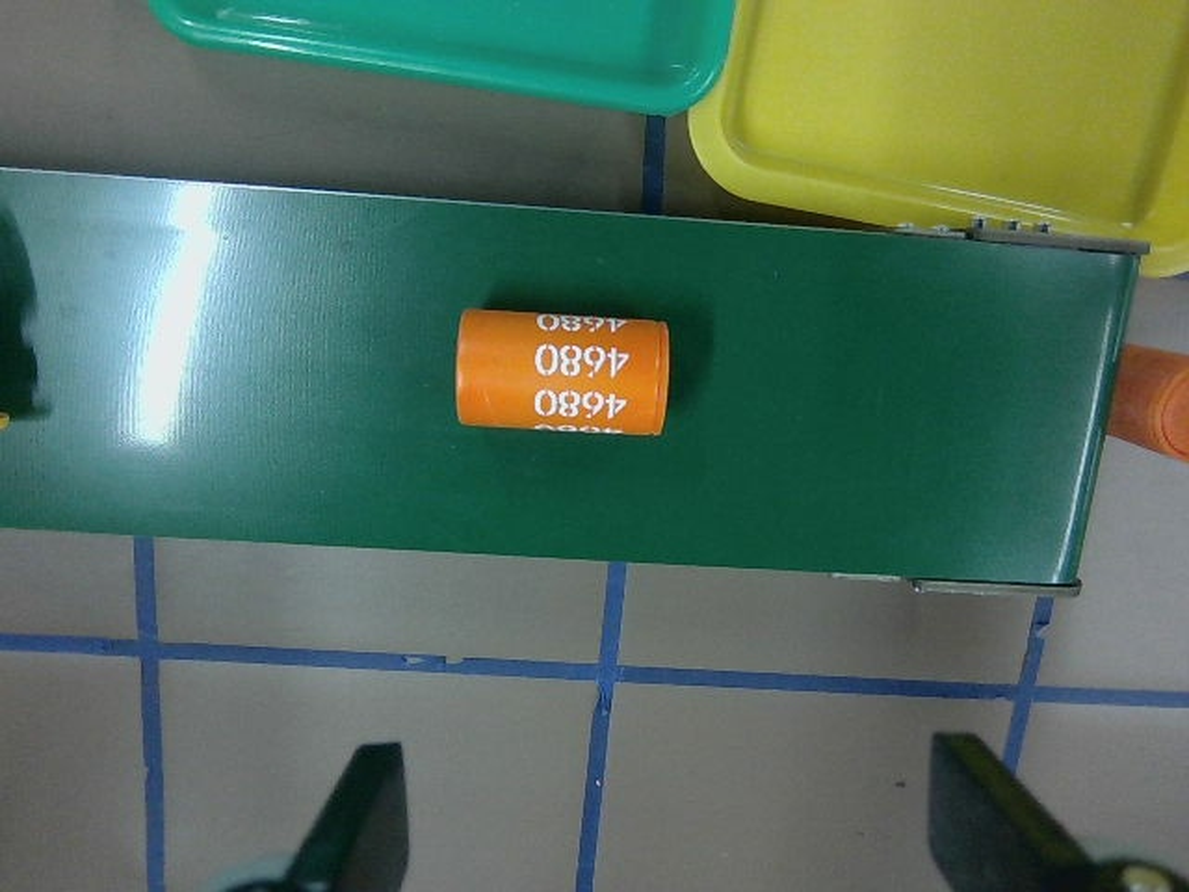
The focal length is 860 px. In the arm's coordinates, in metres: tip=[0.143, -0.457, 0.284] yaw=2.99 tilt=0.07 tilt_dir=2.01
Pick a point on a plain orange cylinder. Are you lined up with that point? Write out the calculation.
Plain orange cylinder: pixel (567, 372)
Spot straight below the gripper: (606, 494)
Error right in the image ~ -0.015 m
Error up in the image ~ 0.057 m
Image right, in the arm's axes = (cos(yaw), sin(yaw)) = (cos(2.99), sin(2.99)) = (-0.989, 0.151)
Image up, in the arm's axes = (-sin(yaw), cos(yaw)) = (-0.151, -0.989)
Move = error right * image right + error up * image up = -0.015 * (-0.989, 0.151) + 0.057 * (-0.151, -0.989) = (0.006, -0.059) m
Target = tip + move = (0.143, -0.457) + (0.006, -0.059) = (0.149, -0.516) m
Length of the move = sqrt(0.006**2 + (-0.059)**2) = 0.059 m
Lined up (within 0.02 m)? 0.059 >= 0.02, so no
